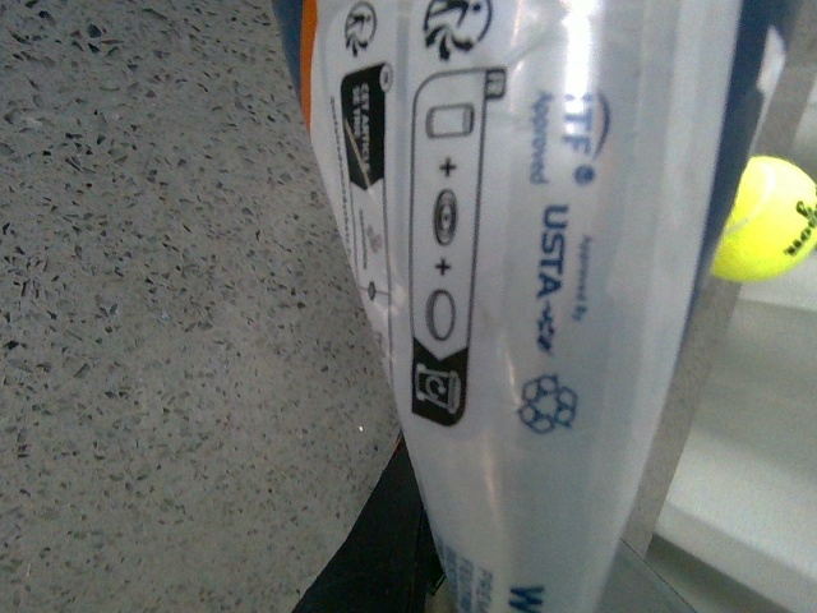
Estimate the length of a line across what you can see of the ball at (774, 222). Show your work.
Real span ~ 6.1 cm
Endpoints: (755, 280), (794, 166)
Apparent span = sqrt((794 - 755)**2 + (280 - 166)**2) = 120 px
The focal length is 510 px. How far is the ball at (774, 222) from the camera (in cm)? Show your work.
Distance = focal length * real span / apparent span = 510 * 6.1 / 120 = 25.9 cm
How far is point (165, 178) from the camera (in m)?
0.139
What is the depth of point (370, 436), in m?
0.200
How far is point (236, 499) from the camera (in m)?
0.172
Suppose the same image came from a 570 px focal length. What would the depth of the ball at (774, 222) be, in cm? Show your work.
Distance = focal length * real span / apparent span = 570 * 6.1 / 120 = 29.0 cm
